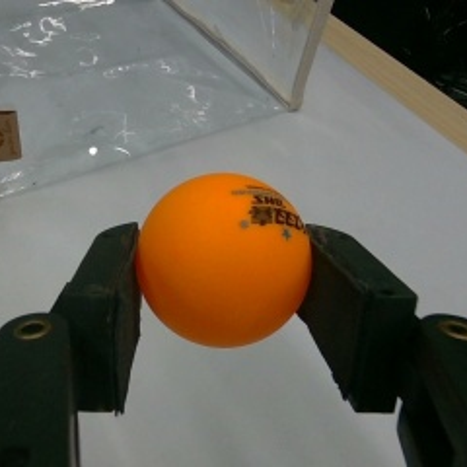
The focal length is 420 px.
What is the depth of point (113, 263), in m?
0.076
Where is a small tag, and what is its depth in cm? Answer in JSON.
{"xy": [2, 133], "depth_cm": 22.0}
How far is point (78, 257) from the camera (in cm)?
23.4
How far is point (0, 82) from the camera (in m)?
0.315
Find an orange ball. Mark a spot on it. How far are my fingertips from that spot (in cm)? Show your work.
Where the fingertips would meet: pixel (219, 257), depth: about 11.2 cm
Orange ball: pixel (224, 257), depth: about 6.9 cm
Forward = object depth - fingertip depth = 6.9 - 11.2 = -4.3 cm
Right of the fingertips: about -0.3 cm
Down from the fingertips: about -0.2 cm
Straight-line distance = sqrt(forward^2 + right^2 + down^2) = sqrt((-4.3)^2 + (-0.3)^2 + (-0.2)^2) = 4.3 cm
